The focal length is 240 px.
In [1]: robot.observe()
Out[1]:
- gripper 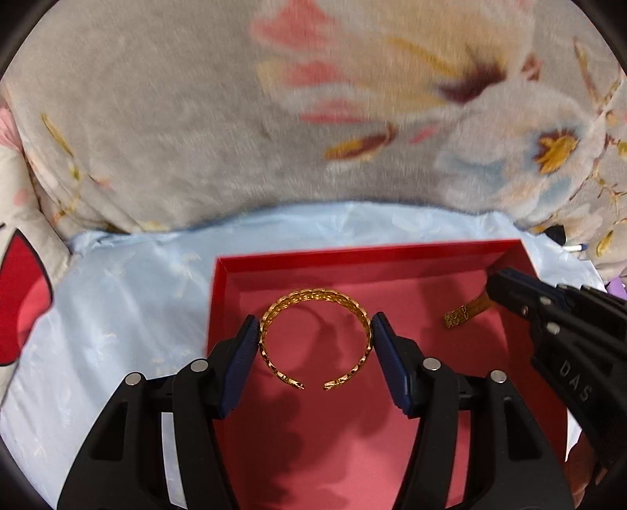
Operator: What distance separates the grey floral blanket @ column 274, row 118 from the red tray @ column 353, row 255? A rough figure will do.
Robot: around 108 millimetres
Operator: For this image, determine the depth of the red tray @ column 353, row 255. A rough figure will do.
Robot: around 151 millimetres
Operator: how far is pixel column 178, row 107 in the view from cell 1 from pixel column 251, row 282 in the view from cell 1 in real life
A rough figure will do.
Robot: around 139 millimetres
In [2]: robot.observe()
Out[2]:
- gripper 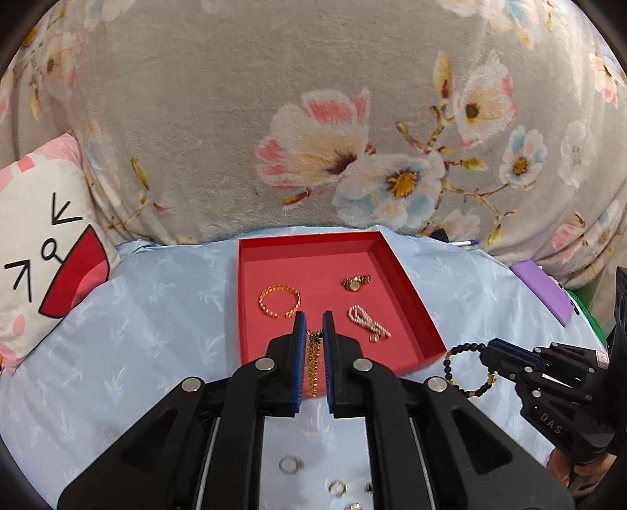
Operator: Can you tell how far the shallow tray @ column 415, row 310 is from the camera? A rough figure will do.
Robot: around 319 millimetres
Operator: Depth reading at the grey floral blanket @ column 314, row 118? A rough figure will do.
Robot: around 318 millimetres
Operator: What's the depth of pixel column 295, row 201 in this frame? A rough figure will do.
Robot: around 429 millimetres
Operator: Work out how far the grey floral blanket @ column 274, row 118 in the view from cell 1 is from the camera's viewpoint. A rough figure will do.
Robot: around 145 millimetres
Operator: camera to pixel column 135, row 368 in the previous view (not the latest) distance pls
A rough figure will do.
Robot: around 141 millimetres
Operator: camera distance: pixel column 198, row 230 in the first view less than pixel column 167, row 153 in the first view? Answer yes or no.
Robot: no
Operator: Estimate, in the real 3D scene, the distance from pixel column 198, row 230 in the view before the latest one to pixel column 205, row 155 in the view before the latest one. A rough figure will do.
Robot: around 89 millimetres
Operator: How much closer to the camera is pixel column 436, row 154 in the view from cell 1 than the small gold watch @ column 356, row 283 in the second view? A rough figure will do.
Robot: 206 millimetres
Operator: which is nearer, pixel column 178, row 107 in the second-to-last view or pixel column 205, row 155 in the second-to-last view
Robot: pixel column 178, row 107 in the second-to-last view
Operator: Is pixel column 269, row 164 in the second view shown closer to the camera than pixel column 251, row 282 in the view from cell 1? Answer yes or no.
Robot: no
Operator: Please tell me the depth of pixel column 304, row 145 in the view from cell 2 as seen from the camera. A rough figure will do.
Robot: around 350 millimetres
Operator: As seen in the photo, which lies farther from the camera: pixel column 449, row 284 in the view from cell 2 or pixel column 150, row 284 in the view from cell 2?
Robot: pixel column 449, row 284 in the view from cell 2
